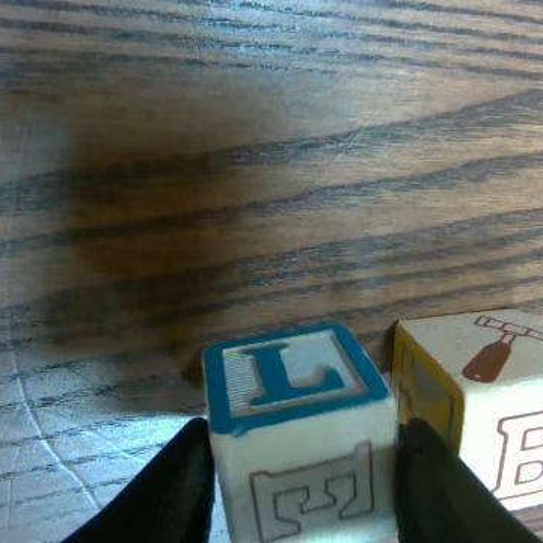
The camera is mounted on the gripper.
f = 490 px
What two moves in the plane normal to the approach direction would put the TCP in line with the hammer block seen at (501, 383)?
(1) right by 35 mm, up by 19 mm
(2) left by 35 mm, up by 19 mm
1
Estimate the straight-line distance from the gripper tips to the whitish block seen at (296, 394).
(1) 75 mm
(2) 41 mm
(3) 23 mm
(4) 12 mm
3
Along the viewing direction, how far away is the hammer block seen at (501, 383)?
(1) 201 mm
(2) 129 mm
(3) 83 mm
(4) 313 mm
3
